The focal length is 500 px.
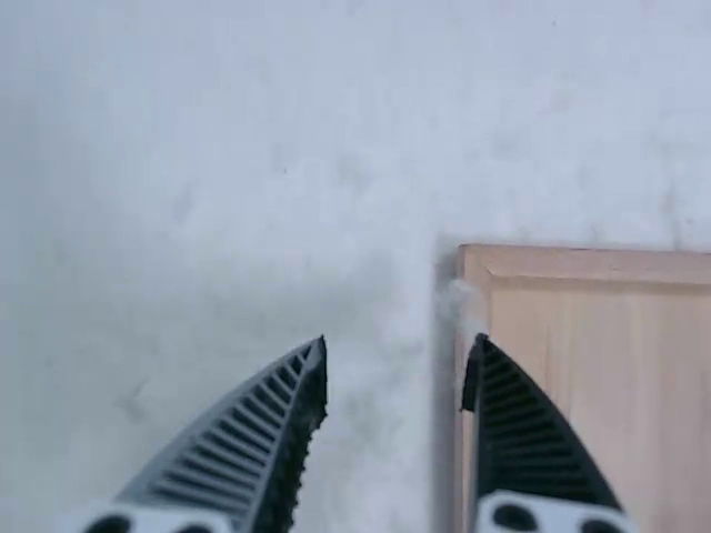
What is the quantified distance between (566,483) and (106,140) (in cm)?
15.5

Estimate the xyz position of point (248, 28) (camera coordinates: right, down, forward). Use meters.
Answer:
(-0.035, -0.078, 0.164)

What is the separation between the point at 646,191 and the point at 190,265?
0.149 metres

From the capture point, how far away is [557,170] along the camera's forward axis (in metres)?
0.165

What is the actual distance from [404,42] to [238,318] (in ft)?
0.344

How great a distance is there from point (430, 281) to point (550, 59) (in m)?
0.086

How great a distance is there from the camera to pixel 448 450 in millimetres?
153

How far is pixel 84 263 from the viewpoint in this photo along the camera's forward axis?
153 millimetres

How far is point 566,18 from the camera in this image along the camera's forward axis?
0.171m

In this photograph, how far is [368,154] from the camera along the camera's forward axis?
162 millimetres

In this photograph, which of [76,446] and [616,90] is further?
[616,90]

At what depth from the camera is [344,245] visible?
0.158 metres

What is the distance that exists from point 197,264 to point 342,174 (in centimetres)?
5.4

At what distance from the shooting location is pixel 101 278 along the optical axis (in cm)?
15.2

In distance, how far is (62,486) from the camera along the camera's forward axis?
14.5cm

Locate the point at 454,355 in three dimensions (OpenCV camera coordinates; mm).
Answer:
(31, 27, 156)

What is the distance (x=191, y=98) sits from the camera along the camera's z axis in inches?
6.32

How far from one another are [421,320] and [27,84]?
0.144 m

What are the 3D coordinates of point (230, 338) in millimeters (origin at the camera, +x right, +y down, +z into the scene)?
(-38, 21, 153)
